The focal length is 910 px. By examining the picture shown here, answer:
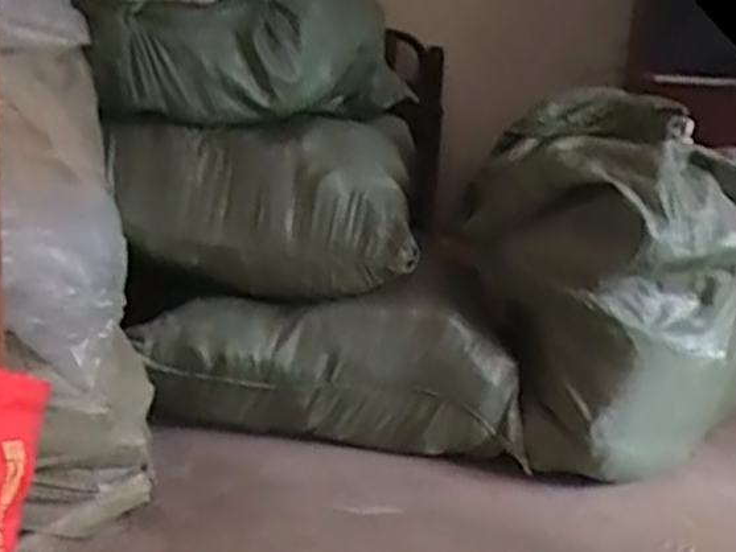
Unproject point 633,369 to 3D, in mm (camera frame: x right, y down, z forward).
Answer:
(484, 170, 1663)

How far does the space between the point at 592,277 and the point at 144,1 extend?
2.996ft

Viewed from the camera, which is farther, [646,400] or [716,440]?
[716,440]

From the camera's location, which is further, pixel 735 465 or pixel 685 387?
pixel 735 465

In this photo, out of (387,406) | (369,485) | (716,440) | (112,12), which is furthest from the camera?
(716,440)

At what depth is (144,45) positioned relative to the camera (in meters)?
1.545

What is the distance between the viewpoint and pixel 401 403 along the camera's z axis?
70.57 inches

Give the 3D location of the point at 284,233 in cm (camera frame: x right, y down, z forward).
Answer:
(-15.2, -7.8, 165.5)

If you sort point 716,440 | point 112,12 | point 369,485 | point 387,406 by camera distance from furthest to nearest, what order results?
point 716,440, point 387,406, point 369,485, point 112,12

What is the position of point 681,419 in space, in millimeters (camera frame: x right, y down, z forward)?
(595, 273, 1736)

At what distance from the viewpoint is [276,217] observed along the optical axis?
5.412ft

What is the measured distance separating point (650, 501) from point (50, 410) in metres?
1.088

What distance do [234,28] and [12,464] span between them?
33.02 inches

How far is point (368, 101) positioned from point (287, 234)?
1.987 feet

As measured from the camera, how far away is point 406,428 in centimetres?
179.4

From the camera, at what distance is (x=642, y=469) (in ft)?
5.732

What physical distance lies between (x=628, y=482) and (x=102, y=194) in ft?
3.656

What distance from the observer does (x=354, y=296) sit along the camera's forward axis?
5.843 feet

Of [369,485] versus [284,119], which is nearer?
[369,485]

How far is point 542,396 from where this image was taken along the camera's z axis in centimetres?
174.9

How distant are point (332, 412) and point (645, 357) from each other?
1.979ft

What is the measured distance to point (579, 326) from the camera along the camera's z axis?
167.9cm

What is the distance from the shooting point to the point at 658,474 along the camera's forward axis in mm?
1785
